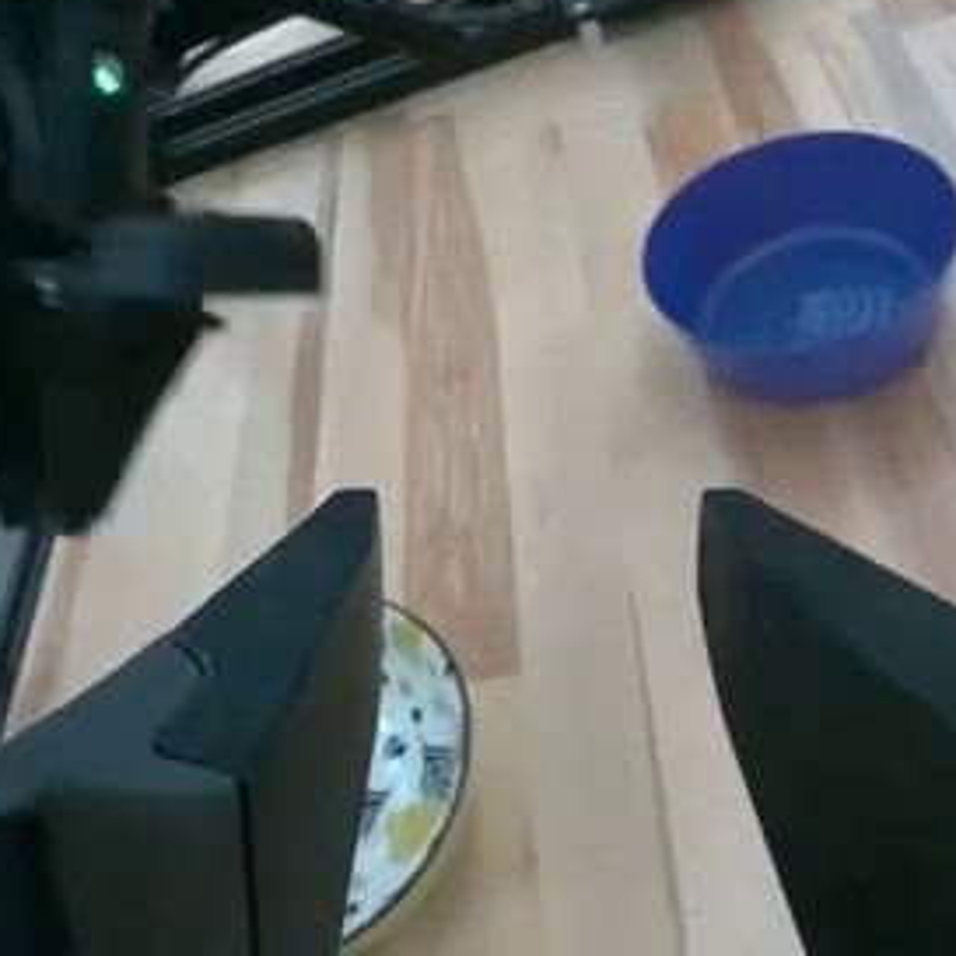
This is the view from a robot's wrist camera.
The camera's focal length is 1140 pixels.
The breadth of the blue bowl located at (803, 239) is about 112 millimeters.
As for the white floral-patterned mini bowl located at (421, 740) and the blue bowl located at (803, 239), the farther away is the blue bowl.
